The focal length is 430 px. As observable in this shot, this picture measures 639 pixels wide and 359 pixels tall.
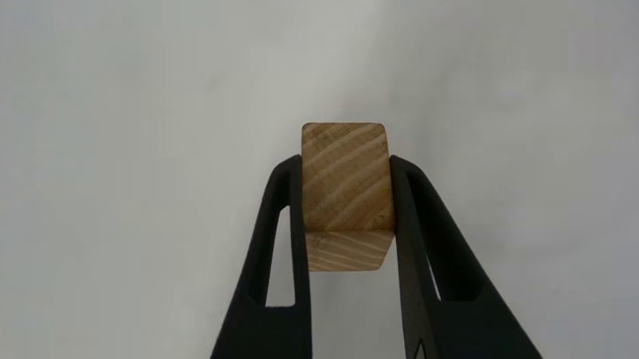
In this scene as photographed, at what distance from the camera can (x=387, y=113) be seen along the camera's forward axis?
212 millimetres

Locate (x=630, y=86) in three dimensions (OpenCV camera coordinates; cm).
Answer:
(14.5, -4.3, 20.1)

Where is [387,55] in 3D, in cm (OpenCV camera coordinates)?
(3.2, -5.9, 20.8)

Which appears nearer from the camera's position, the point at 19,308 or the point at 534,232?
the point at 534,232

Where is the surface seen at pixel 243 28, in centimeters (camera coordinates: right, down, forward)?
(-3.7, -7.3, 21.1)

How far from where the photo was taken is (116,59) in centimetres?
21.8

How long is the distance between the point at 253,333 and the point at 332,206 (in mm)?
48

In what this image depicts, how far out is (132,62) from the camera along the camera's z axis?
0.715 feet

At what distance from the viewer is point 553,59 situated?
0.663ft

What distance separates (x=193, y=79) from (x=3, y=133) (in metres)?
0.110

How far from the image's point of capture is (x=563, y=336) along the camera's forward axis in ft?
0.736

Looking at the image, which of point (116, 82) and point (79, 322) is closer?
point (116, 82)

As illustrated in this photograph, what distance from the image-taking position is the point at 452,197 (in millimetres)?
217

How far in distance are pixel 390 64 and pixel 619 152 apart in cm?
11.8

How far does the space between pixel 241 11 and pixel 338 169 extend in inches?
4.95

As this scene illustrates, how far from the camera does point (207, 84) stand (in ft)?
0.711

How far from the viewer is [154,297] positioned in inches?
9.42

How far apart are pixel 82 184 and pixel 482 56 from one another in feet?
0.705

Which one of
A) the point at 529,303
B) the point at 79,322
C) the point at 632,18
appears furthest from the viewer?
the point at 79,322

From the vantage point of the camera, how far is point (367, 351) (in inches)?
9.24

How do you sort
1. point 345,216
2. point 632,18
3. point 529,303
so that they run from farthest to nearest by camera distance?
point 529,303
point 632,18
point 345,216

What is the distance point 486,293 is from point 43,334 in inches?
10.43

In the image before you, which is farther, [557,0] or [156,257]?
[156,257]
